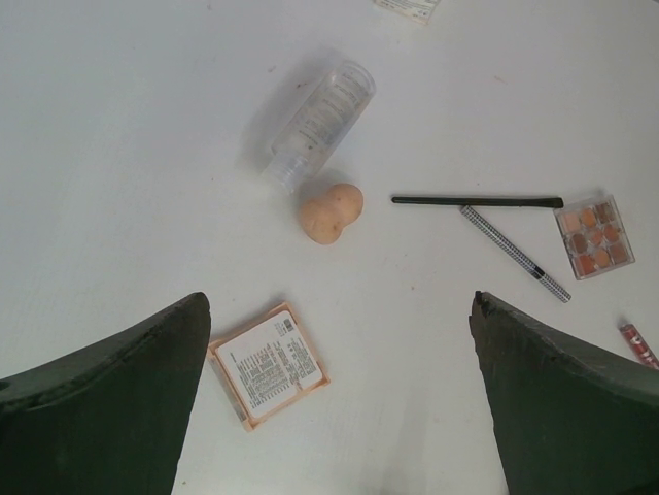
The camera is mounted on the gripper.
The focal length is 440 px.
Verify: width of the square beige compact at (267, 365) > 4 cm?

Yes

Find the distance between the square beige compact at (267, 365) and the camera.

32.1 cm

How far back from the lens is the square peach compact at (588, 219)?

42.4 cm

